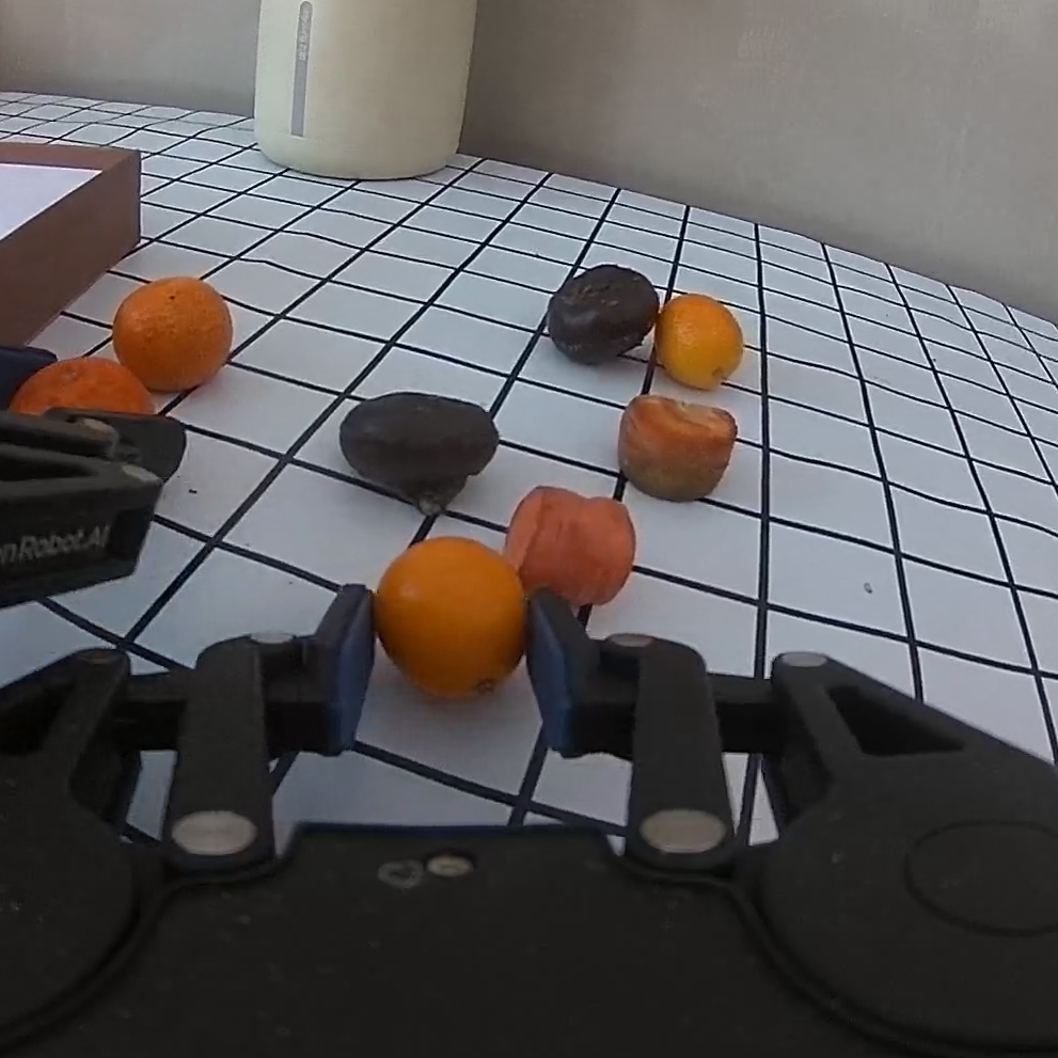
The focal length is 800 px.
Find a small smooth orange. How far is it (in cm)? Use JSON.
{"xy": [449, 605], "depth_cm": 13.5}
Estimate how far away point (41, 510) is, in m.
0.10
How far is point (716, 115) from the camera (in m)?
0.49
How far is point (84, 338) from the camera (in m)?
0.28
